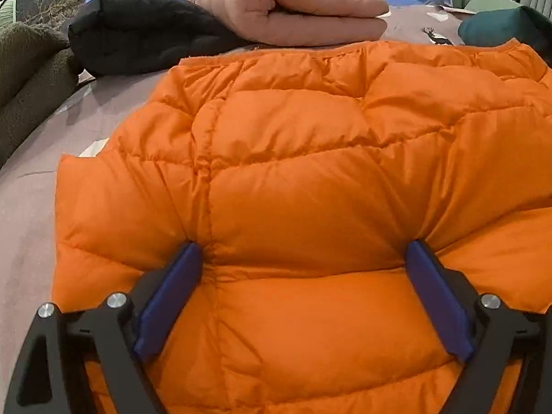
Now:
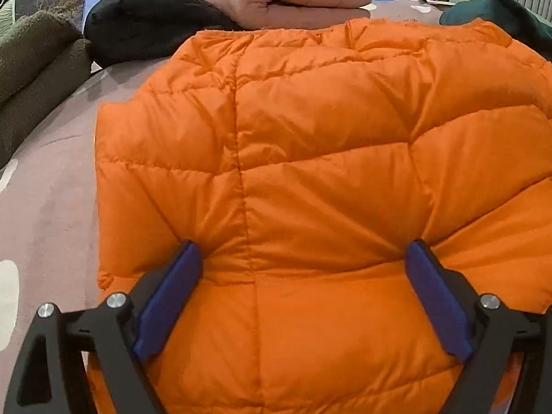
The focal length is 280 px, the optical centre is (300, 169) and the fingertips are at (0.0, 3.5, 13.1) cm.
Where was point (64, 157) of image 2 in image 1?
[35, 198]
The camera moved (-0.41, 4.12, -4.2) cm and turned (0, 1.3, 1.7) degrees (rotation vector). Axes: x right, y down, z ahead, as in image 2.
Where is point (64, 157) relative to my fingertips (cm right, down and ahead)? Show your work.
Same point in image 1: (35, 198)
Lens distortion: too large to triangulate
Depth ≈ 19.0 cm
Right of the camera ≈ -21.8 cm
Down from the camera ≈ -1.2 cm
From the fingertips = (right, down, depth) - fingertips = (-21.8, -1.2, 19.0) - (0.0, 3.5, 13.1) = (-21.8, -4.7, 5.9) cm
Between the fingers? no
